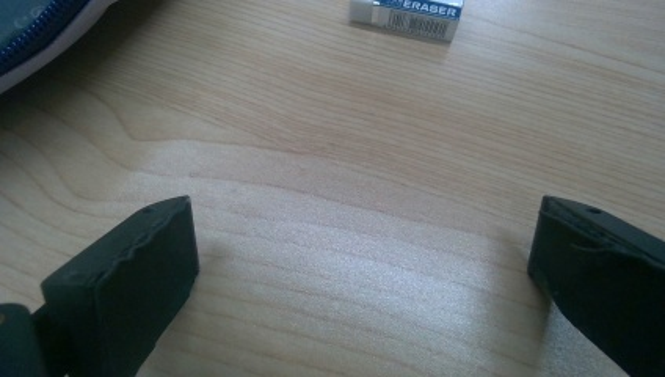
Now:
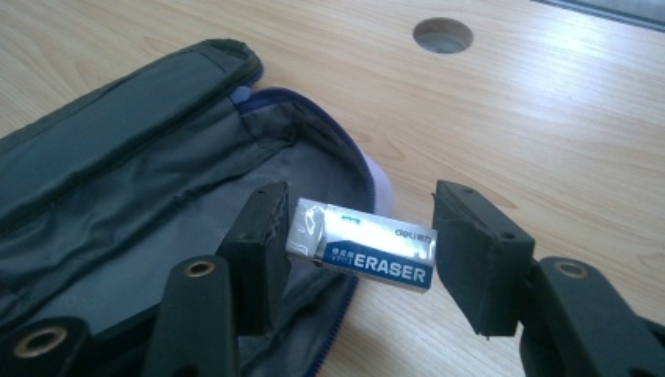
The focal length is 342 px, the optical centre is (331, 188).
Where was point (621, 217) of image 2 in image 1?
out of view
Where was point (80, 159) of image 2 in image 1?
out of view
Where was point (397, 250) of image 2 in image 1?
out of view
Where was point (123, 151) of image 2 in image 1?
out of view
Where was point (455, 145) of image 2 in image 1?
out of view
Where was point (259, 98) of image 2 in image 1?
out of view
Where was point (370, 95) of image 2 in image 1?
out of view
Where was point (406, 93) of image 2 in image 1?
out of view
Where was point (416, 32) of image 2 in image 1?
out of view
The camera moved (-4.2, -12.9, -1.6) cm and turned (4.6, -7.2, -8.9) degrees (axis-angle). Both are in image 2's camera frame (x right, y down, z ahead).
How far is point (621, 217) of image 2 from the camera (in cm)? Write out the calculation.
In image 1: out of view, so can't triangulate
Depth by eye ≈ 19.1 cm
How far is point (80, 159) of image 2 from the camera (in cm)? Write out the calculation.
In image 1: out of view, so can't triangulate
Depth by eye ≈ 18.8 cm
